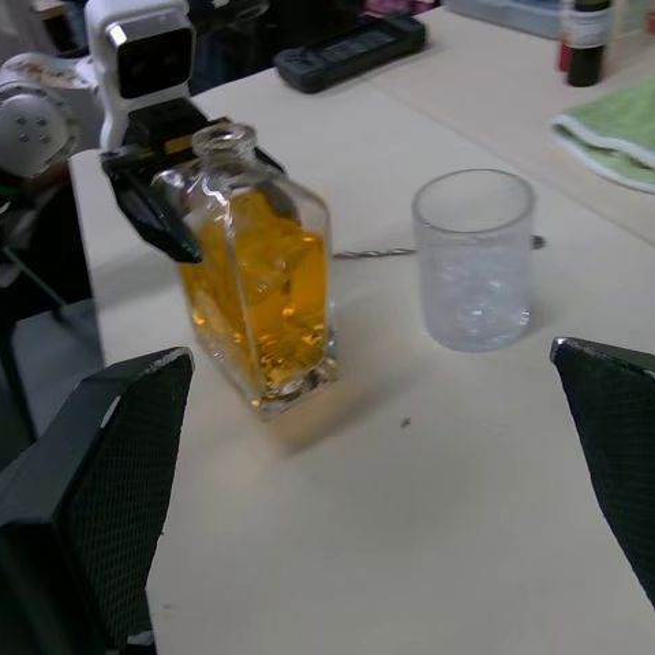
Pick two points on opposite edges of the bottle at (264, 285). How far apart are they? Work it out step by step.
True span ≈ 15.6 cm
Edge pixels: (221, 124), (295, 400)
Span in the image = √((295 - 221)² + (400 - 124)²) = 286 px
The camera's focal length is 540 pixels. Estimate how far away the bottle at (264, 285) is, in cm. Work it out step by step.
Distance = focal length · true span / span in the image = 540 · 15.6 / 286 = 29.5 cm
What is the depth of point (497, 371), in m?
0.332
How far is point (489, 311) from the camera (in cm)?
32.1
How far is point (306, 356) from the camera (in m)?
0.299
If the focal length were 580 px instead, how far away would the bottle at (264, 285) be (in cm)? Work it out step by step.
Distance = focal length · true span / span in the image = 580 · 15.6 / 286 = 31.6 cm
